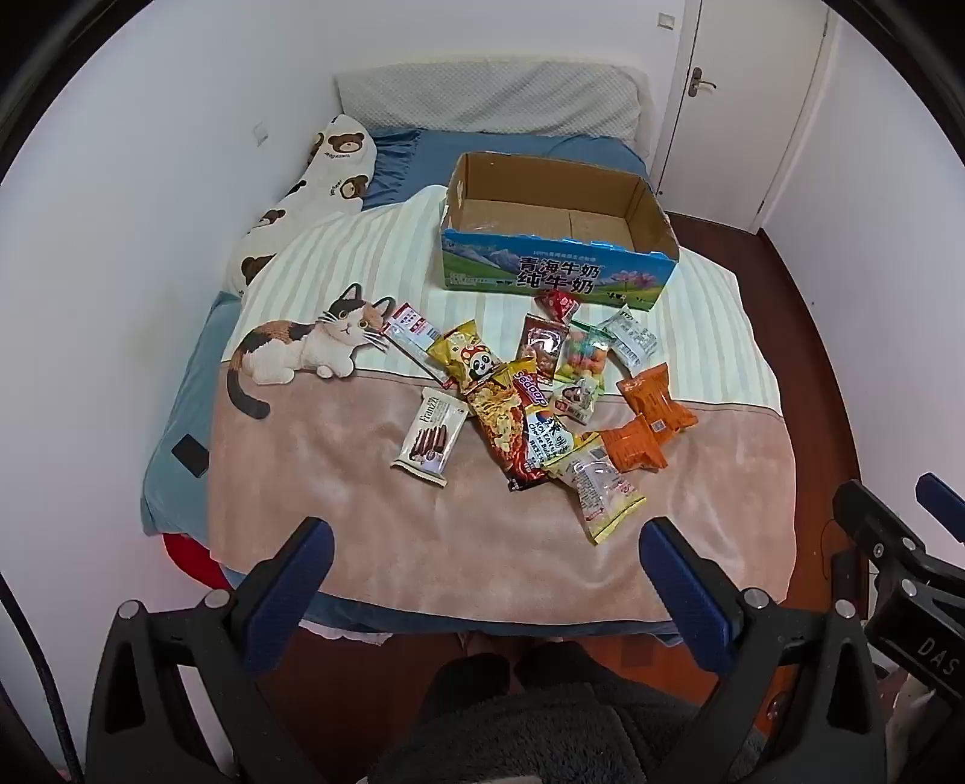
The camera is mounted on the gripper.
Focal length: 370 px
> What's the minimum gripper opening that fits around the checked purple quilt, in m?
not in this picture
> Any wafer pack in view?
yes
